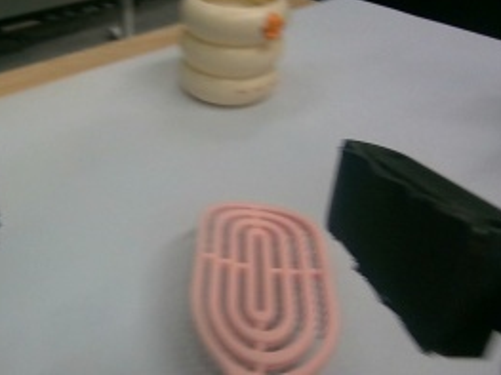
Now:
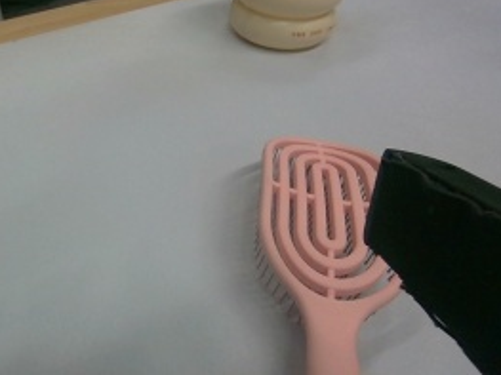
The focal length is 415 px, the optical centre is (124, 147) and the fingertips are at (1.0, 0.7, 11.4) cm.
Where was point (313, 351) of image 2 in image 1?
out of view
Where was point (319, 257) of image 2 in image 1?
[248, 331]
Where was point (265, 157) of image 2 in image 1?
[200, 225]
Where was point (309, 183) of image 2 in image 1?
[242, 251]
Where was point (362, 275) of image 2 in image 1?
[292, 344]
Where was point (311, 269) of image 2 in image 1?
[240, 344]
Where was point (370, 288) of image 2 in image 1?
[300, 359]
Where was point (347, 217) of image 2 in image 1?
[278, 286]
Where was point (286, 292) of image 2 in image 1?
[218, 369]
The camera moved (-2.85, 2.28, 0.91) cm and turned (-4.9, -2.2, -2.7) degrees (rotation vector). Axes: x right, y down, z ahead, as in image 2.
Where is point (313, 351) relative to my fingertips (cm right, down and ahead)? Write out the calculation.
Same point in image 1: out of view, so can't triangulate
Depth by eye ≈ 17.2 cm
Right of the camera ≈ 7.9 cm
Down from the camera ≈ 8.6 cm
Offset = (right, down, depth) - fingertips = (7.9, 8.6, 17.2) - (1.0, 0.7, 11.4) = (6.9, 7.9, 5.8) cm
Between the fingers? no
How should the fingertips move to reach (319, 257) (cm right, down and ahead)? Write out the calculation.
Same point in image 1: (248, 331)
Lens distortion: small
With the camera's turn undone = (248, 331) rotated by (4.9, 2.2, 2.7) degrees = (253, 298)
Parallax in x = 253 - 319 = -66 px
Pixels from centre = 253 - 124 = 129 px
Depth = (focal length × move right - pixels from centre × move ahead) / parallax = (415 × (-2.85) - 129 × 0.91) / (-66) = (-1182.75 - 117.39) / (-66) = -1300.14 / (-66) = 19.7 cm
Right of the camera = (x - centre x) × depth / focal length = (319 - 124) × 19.7 / 415 = 9.3 cm
Down from the camera = (y - centre y) × depth / focal length = (257 - 147) × 19.7 / 415 = 5.2 cm
Offset = (right, down, depth) - fingertips = (9.3, 5.2, 19.7) - (1.0, 0.7, 11.4) = (8.3, 4.5, 8.3) cm
Between the fingers? no
